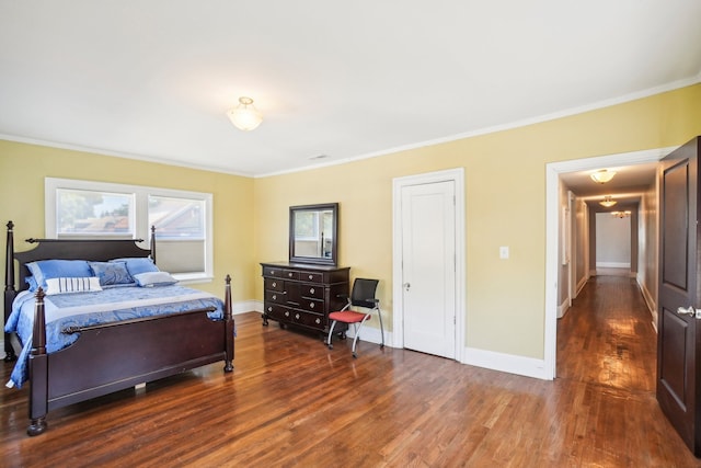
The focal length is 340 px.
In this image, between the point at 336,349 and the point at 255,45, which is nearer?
the point at 255,45

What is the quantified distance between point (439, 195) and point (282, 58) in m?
2.45

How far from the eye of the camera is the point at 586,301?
23.5ft

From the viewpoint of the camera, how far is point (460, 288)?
12.5 ft

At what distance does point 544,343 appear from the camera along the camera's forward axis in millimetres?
3301

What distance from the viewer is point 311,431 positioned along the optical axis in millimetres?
2463

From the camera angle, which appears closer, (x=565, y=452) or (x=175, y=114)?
(x=565, y=452)

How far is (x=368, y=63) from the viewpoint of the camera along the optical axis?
2309mm

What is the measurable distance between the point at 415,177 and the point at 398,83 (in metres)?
1.72

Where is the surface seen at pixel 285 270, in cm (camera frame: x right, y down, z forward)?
(-97, 54, 510)

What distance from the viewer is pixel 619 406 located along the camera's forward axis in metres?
2.78

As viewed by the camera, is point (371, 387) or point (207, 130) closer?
point (371, 387)

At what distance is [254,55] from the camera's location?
219 centimetres

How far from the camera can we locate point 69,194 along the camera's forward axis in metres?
4.46

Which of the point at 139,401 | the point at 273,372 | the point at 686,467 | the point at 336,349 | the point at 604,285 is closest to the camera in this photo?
the point at 686,467

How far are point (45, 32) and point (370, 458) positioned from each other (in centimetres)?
317

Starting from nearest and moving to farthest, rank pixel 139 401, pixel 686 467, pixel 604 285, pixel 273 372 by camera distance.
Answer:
pixel 686 467 → pixel 139 401 → pixel 273 372 → pixel 604 285

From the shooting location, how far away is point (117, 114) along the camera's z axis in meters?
3.26

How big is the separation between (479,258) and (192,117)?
329 centimetres

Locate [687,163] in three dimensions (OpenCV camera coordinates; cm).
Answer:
(228, -48, 232)

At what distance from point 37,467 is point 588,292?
10.0 m

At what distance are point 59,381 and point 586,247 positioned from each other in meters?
11.5

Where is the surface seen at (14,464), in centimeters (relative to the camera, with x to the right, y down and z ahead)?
(-205, 141, 209)
